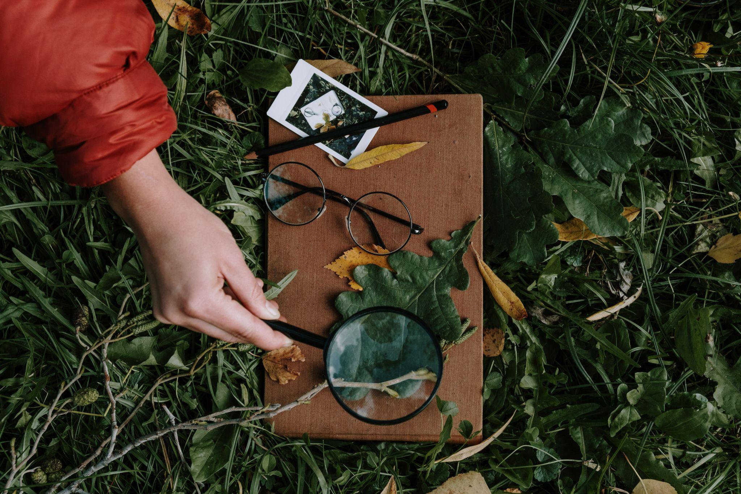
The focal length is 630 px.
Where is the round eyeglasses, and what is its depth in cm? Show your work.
Position in the image: (361, 218)
Edge pixels: (264, 182), (418, 234)
Size in the image = sqrt((418 - 264)**2 + (234 - 182)**2) = 163 px
True size ~ 13.8 cm
Distance from the camera = focal length * true size / size in the image = 630 * 13.8 / 163 = 53.3 cm
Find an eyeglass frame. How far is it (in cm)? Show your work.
Position in the image: (347, 203)
Edge pixels: (260, 176), (419, 234)
Size in the image = sqrt((419 - 260)**2 + (234 - 176)**2) = 169 px
True size ~ 14.4 cm
Distance from the camera = focal length * true size / size in the image = 630 * 14.4 / 169 = 53.7 cm
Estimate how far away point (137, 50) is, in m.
0.411
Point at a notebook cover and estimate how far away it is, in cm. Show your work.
Position in the image: (327, 240)
Edge pixels: (342, 438), (424, 98)
Size in the image = sqrt((424 - 342)**2 + (438 - 98)**2) = 350 px
True size ~ 29.8 cm
Distance from the camera = focal length * true size / size in the image = 630 * 29.8 / 350 = 53.6 cm
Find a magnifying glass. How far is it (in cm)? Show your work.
Position in the image: (378, 363)
Edge pixels: (265, 321), (439, 385)
Size in the image = sqrt((439 - 265)**2 + (385 - 321)**2) = 185 px
True size ~ 13.6 cm
Distance from the camera = focal length * true size / size in the image = 630 * 13.6 / 185 = 46.3 cm
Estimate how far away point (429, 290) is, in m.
0.523
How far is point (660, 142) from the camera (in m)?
0.589
